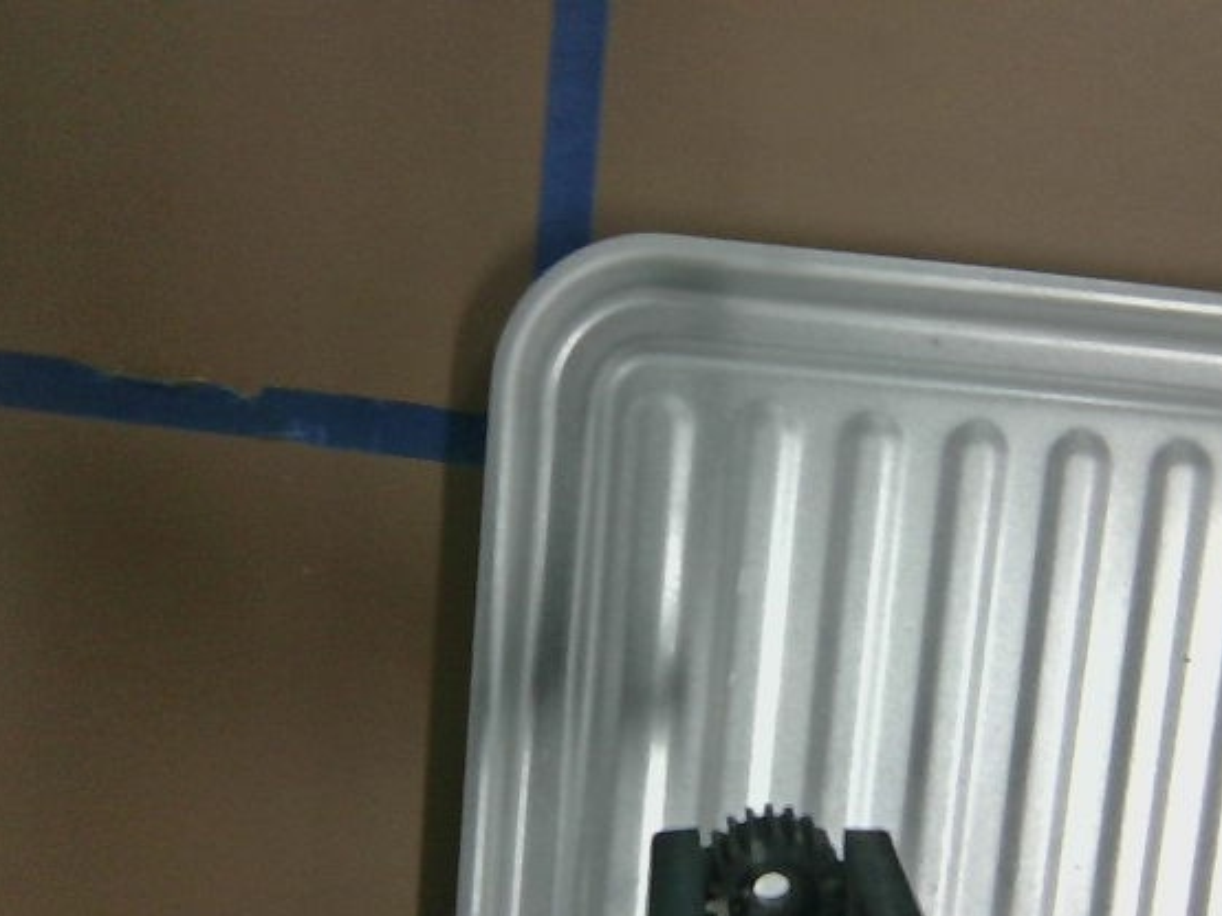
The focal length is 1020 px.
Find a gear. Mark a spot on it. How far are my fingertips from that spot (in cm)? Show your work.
Where the fingertips would meet: pixel (771, 897), depth ≈ 16.0 cm
Gear: pixel (776, 870), depth ≈ 14.7 cm
Forward = object depth − fingertip depth = 14.7 − 16.0 = -1.3 cm
Right of the fingertips ≈ 0.0 cm
Down from the fingertips ≈ -0.9 cm
Straight-line distance = √(forward² + right² + down²) = √((-1.3)² + 0.0² + (-0.9)²) = 1.6 cm
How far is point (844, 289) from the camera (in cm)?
18.5
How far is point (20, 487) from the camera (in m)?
0.187
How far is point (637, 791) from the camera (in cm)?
19.8
